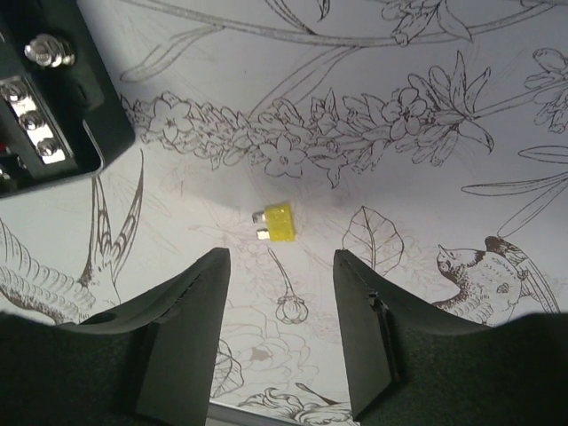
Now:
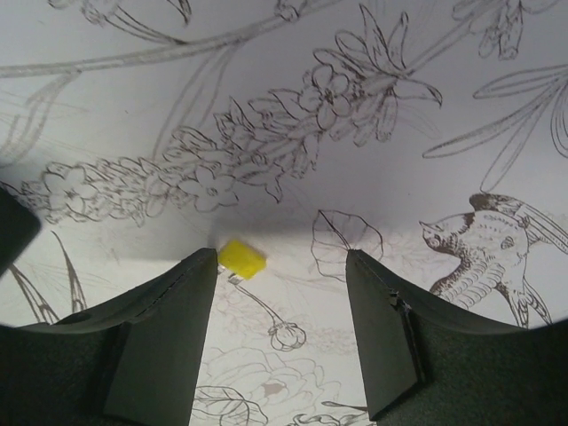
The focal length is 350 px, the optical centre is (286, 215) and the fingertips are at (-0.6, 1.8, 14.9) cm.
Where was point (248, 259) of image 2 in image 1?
[289, 228]
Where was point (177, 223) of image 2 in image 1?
[244, 177]
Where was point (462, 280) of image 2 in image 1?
[455, 309]
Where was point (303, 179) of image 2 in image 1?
[360, 175]
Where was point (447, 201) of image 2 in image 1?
[467, 234]
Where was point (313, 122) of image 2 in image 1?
[386, 131]
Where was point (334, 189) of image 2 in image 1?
[381, 192]
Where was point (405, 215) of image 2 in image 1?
[429, 234]
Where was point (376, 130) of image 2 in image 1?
[433, 154]
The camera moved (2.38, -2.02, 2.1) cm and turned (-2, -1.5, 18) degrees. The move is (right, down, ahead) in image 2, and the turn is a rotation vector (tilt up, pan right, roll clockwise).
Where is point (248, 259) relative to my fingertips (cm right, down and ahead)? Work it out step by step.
Match in image 1: (289, 228)
Lens distortion: small
Corrected for the turn = (289, 228) rotated by (2, 1.5, -18) degrees = (300, 213)
Shift in x = 300 - 248 = 52 px
Pixels from centre = 300 - 286 = 14 px
Depth = (focal length * move right - pixels from centre * move ahead) / shift = (350 * 2.38 - 14 * 2.1) / 52 = (833 - 29.4) / 52 = 803.6 / 52 = 15.5 cm
Right of the camera = (x - centre x) * depth / focal length = (248 - 286) * 15.5 / 350 = -1.7 cm
Down from the camera = (y - centre y) * depth / focal length = (259 - 215) * 15.5 / 350 = 1.9 cm
From the fingertips = (right, down, depth) - fingertips = (-1.7, 1.9, 15.5) - (-0.6, 1.8, 14.9) = (-1.1, 0.1, 0.6) cm
Is that point where the fingertips would close? yes
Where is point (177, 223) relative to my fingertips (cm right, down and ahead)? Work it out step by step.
Match in image 1: (244, 177)
Lens distortion: small
Corrected for the turn = (244, 177) rotated by (2, 1.5, -18) degrees = (241, 178)
Shift in x = 241 - 177 = 64 px
Pixels from centre = 241 - 286 = -45 px
Depth = (focal length * move right - pixels from centre * move ahead) / shift = (350 * 2.38 - (-45) * 2.1) / 64 = (833 - (-94.5)) / 64 = 927.5 / 64 = 14.5 cm
Right of the camera = (x - centre x) * depth / focal length = (177 - 286) * 14.5 / 350 = -4.5 cm
Down from the camera = (y - centre y) * depth / focal length = (223 - 215) * 14.5 / 350 = 0.3 cm
From the fingertips = (right, down, depth) - fingertips = (-4.5, 0.3, 14.5) - (-0.6, 1.8, 14.9) = (-3.9, -1.5, -0.4) cm
Is that point where the fingertips would close? maybe
